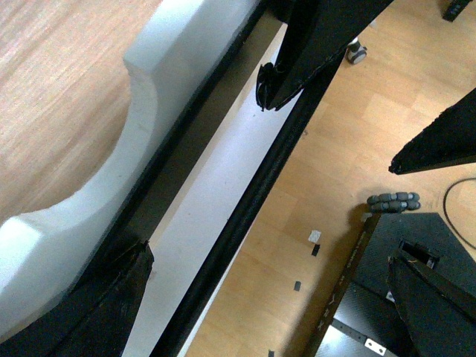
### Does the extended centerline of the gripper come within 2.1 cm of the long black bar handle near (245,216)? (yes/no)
yes

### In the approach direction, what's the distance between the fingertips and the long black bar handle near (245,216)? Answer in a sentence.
The gripper's remaining advance to be level with the long black bar handle near (245,216) is 0.6 cm.

